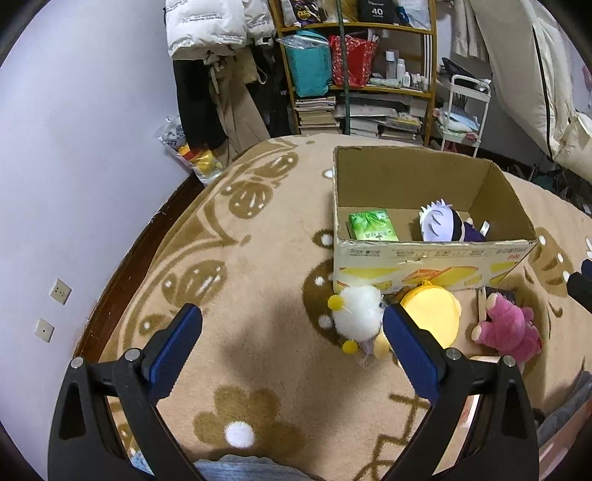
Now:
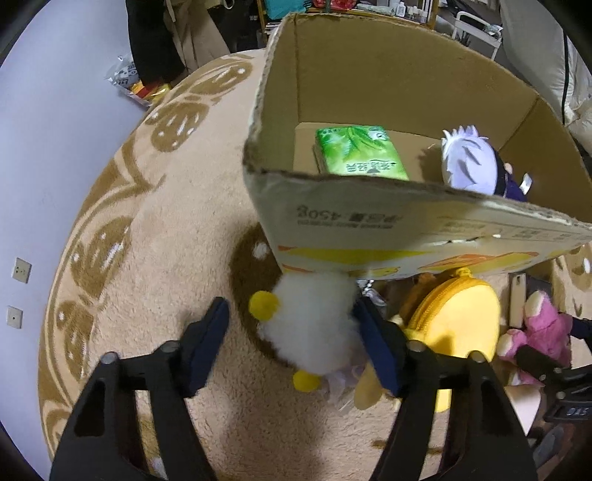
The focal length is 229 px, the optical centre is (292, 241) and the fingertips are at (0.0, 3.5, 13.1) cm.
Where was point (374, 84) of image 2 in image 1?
[379, 183]
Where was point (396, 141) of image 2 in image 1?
[392, 217]
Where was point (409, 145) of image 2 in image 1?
[402, 217]
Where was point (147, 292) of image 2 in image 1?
[244, 305]
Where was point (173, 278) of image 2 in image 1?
[265, 296]
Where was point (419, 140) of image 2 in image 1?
[410, 212]
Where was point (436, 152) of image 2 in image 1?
[418, 220]
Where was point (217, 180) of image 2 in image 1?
[289, 241]
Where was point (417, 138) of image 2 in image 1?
[409, 211]
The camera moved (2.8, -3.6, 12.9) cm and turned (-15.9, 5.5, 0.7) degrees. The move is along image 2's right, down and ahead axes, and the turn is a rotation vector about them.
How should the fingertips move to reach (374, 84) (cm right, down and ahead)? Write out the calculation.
Same point in image 1: (379, 183)
Lens distortion: too large to triangulate
Estimated depth: about 13.8 cm
Right of the camera: about 6.3 cm
Down from the camera: about -12.2 cm
From the fingertips = (right, down, depth) - fingertips = (6.3, -12.2, 13.8) - (0.0, 3.5, 13.1) = (6.3, -15.7, 0.7) cm
Between the fingers? no
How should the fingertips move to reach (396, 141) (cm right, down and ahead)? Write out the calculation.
Same point in image 1: (392, 217)
Lens distortion: too large to triangulate
Estimated depth: about 17.9 cm
Right of the camera: about 9.5 cm
Down from the camera: about -9.1 cm
From the fingertips = (right, down, depth) - fingertips = (9.5, -9.1, 17.9) - (0.0, 3.5, 13.1) = (9.5, -12.6, 4.8) cm
Between the fingers? no
